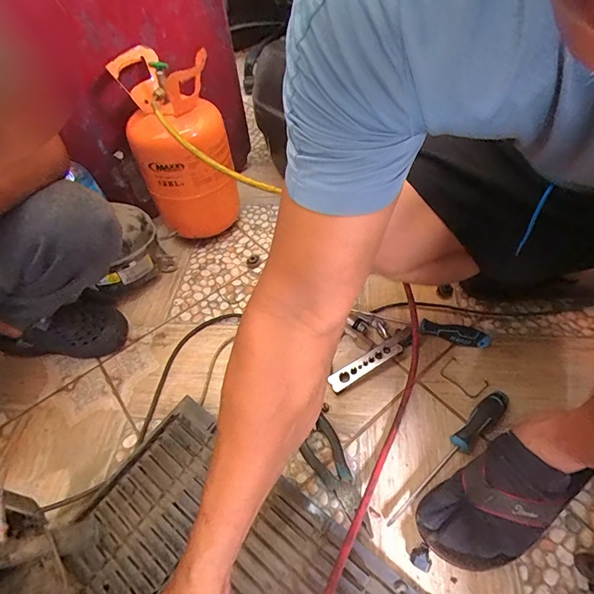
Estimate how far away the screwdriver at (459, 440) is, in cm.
52.0
